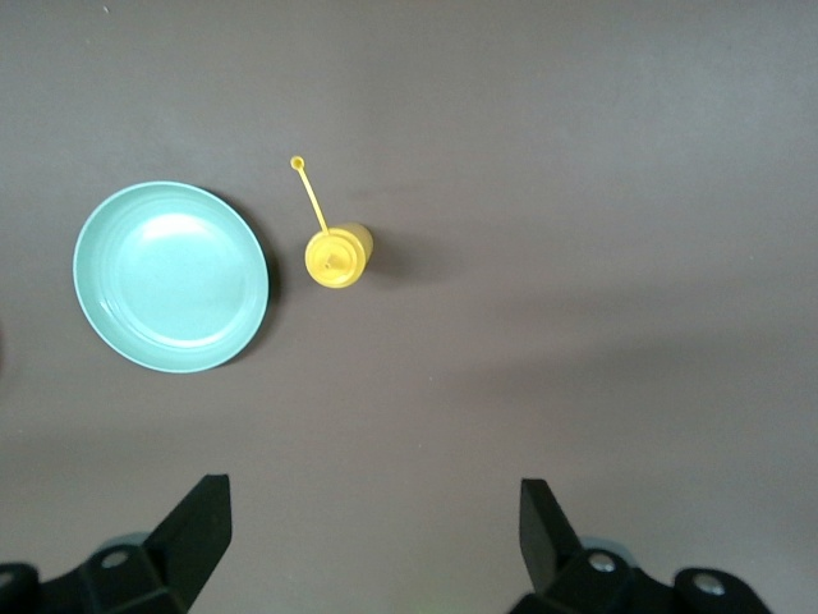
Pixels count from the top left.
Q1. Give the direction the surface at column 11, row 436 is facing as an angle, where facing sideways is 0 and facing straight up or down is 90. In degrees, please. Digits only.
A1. 90

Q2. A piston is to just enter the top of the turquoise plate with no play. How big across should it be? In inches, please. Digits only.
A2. 7

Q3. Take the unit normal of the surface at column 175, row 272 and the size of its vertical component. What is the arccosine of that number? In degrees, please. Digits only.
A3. 1

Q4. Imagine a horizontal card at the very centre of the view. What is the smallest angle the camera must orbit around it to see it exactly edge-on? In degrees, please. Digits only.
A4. 79

